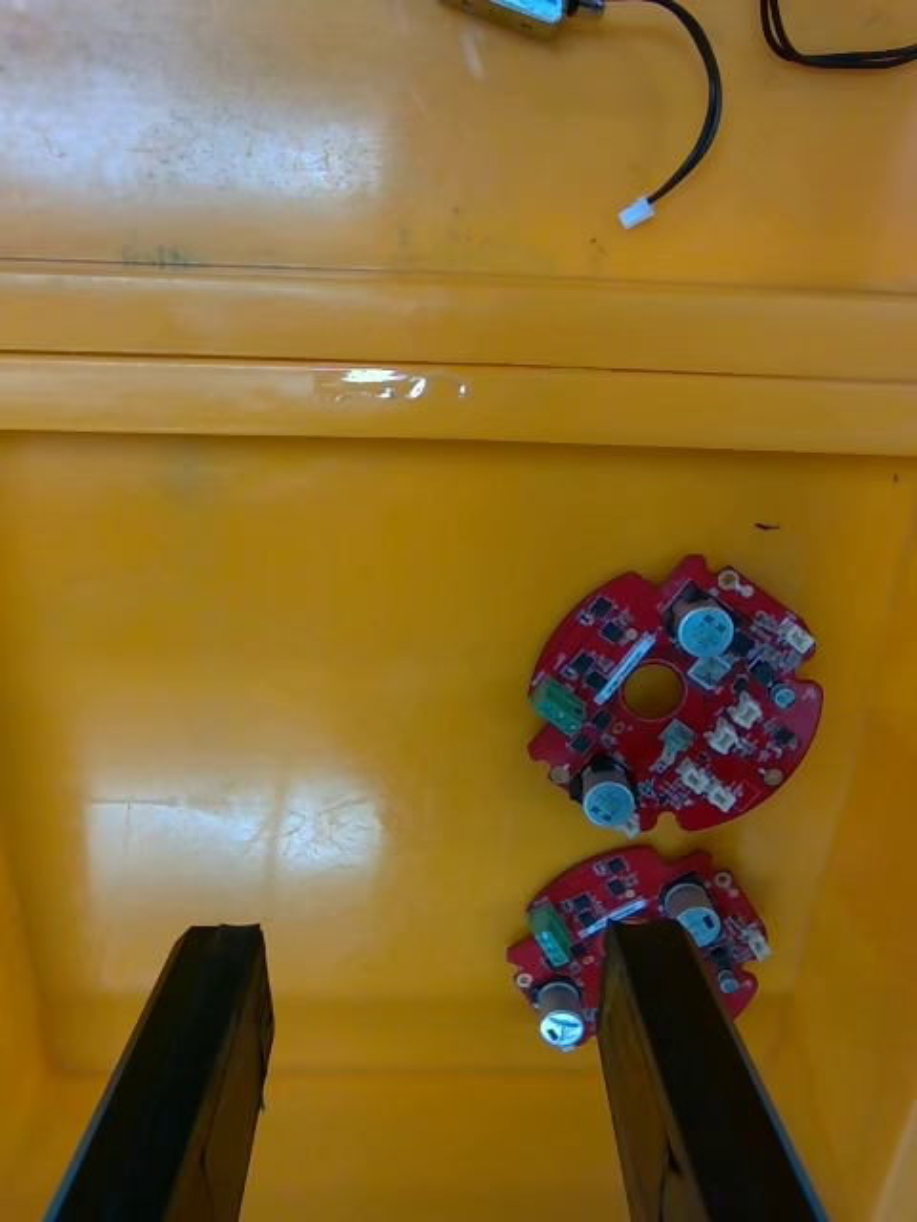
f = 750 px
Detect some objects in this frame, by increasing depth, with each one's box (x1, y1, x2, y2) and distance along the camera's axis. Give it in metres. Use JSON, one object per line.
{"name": "yellow plastic bin", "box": [0, 0, 917, 1222], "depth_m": 0.151}
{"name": "black cable", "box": [760, 0, 917, 71], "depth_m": 0.184}
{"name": "black cable", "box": [646, 0, 722, 204], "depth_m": 0.188}
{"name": "red circuit board", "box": [529, 556, 823, 836], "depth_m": 0.240}
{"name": "red circuit board", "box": [506, 846, 770, 1043], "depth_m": 0.272}

